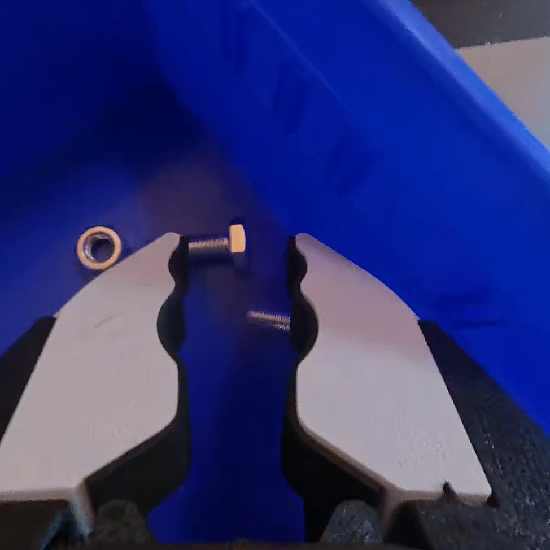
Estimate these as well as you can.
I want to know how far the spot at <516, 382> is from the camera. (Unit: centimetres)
About 12.0 cm
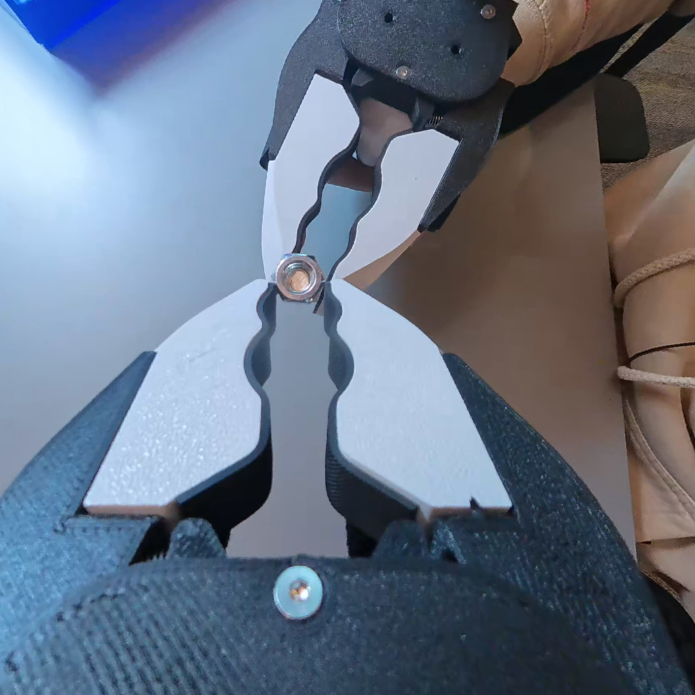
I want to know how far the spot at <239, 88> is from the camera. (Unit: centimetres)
About 27.4 cm
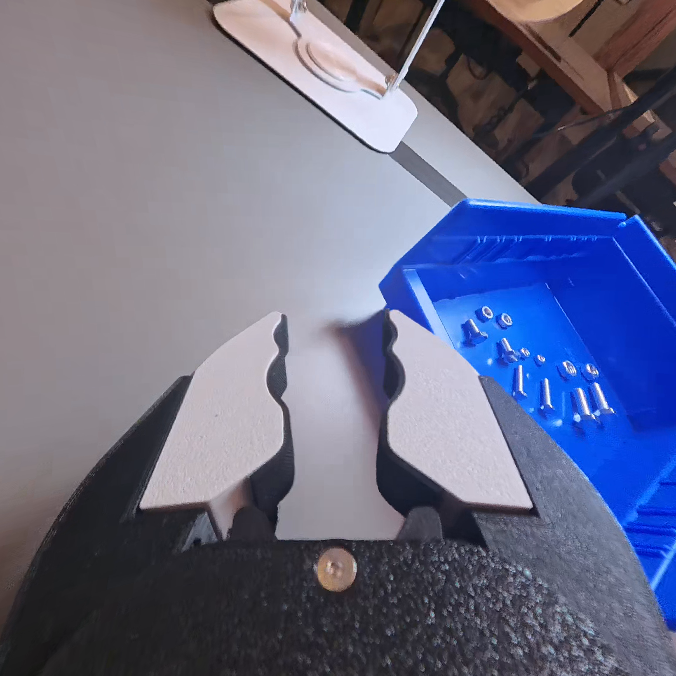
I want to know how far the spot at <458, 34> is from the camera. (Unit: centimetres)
About 139.1 cm
